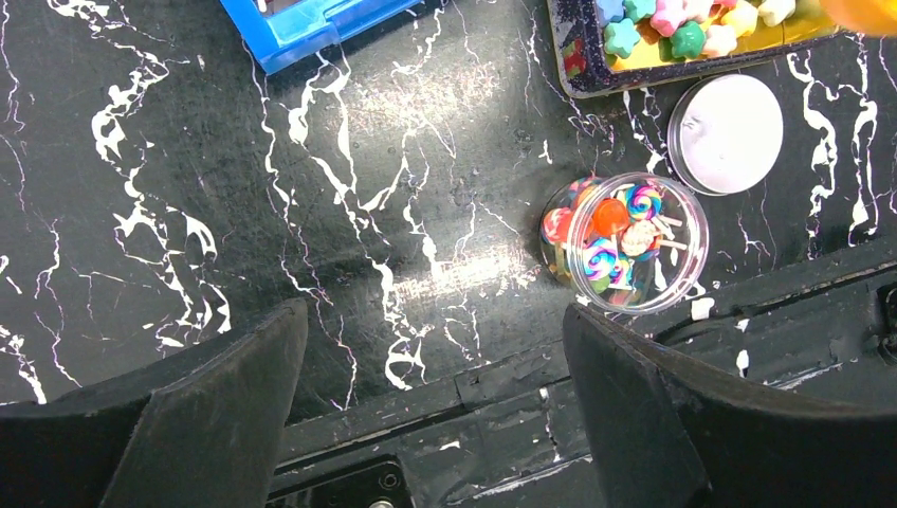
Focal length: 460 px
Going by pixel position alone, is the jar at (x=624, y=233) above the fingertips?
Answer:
yes
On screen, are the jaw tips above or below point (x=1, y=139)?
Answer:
below
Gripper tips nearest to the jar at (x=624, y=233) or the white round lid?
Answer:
jar
